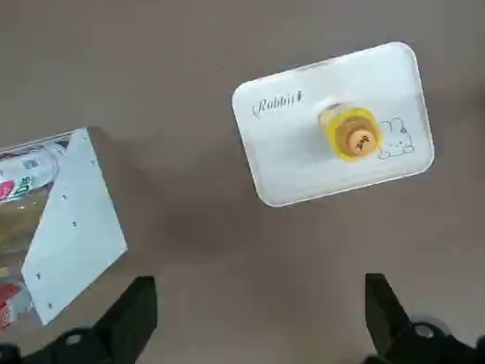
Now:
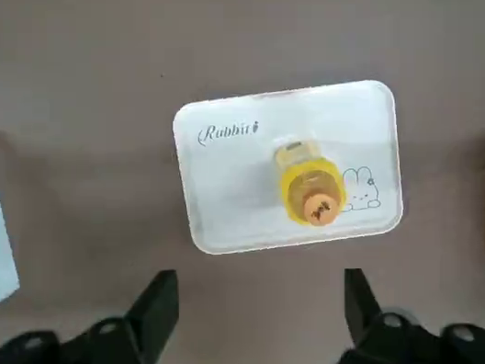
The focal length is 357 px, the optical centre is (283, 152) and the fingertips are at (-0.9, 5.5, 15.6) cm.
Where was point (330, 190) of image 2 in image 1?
[368, 128]
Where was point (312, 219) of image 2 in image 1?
[357, 150]
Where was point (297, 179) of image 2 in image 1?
[340, 125]
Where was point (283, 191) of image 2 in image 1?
[330, 138]
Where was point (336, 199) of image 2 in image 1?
[374, 134]
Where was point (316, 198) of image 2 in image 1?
[357, 133]
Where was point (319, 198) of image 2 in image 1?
[359, 133]
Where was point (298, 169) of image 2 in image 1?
[339, 118]
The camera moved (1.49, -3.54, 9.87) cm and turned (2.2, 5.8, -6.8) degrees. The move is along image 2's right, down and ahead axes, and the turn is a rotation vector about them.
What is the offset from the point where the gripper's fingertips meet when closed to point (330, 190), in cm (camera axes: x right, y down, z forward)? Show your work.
Same point in image 1: (368, 128)
Lens distortion: small
Without the rotation = (368, 128) rotated by (-2.2, -5.8, 6.8) degrees = (332, 150)
Disparity in y = 150 − 190 = -40 px
Pixels from centre = 150 − 152 = -2 px
Depth = (focal length × move down − pixels from centre × move ahead) / disparity = (357 × (-3.54) − (-2) × 9.87) / (-40) = (-1263.78 − (-19.74)) / (-40) = -1244.04 / (-40) = 31.1 cm
Right of the camera = (x − centre x) × depth / focal length = (330 − 283) × 31.1 / 357 = 4.1 cm
Down from the camera = (y − centre y) × depth / focal length = (190 − 152) × 31.1 / 357 = 3.3 cm
From the fingertips = (right, down, depth) − fingertips = (4.1, 3.3, 31.1) − (-0.9, 5.5, 15.6) = (5.0, -2.2, 15.5) cm
Between the fingers? no
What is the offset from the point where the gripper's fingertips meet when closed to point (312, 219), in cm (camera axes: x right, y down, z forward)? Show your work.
Same point in image 1: (357, 150)
Lens distortion: small
Without the rotation = (357, 150) rotated by (-2.2, -5.8, 6.8) degrees = (319, 170)
Disparity in y = 170 − 219 = -49 px
Pixels from centre = 170 − 152 = 18 px
Depth = (focal length × move down − pixels from centre × move ahead) / disparity = (357 × (-3.54) − 18 × 9.87) / (-49) = (-1263.78 − 177.66) / (-49) = -1441.44 / (-49) = 29.4 cm
Right of the camera = (x − centre x) × depth / focal length = (312 − 283) × 29.4 / 357 = 2.4 cm
Down from the camera = (y − centre y) × depth / focal length = (219 − 152) × 29.4 / 357 = 5.5 cm
From the fingertips = (right, down, depth) − fingertips = (2.4, 5.5, 29.4) − (-0.9, 5.5, 15.6) = (3.3, 0.0, 13.8) cm
Between the fingers? no
